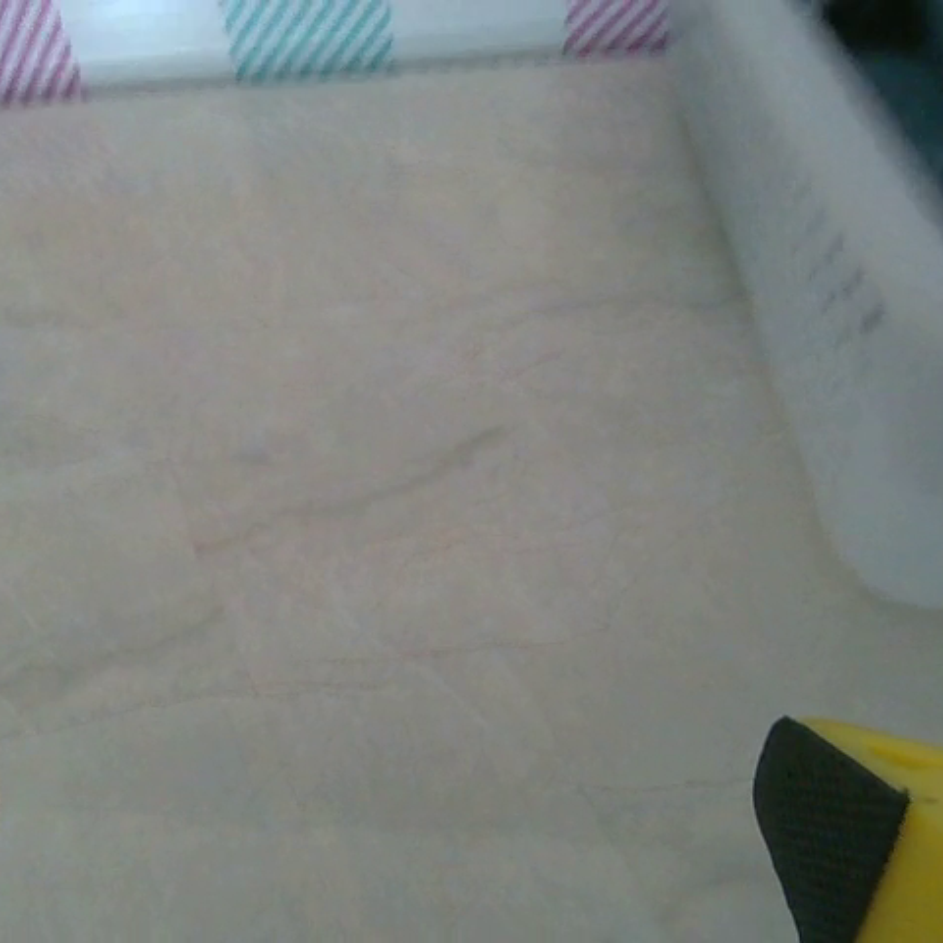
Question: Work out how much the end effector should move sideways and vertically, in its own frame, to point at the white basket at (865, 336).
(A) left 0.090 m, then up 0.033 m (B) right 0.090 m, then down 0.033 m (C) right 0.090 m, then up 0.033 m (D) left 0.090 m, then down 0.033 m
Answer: C

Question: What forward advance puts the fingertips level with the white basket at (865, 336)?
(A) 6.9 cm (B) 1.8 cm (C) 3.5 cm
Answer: A

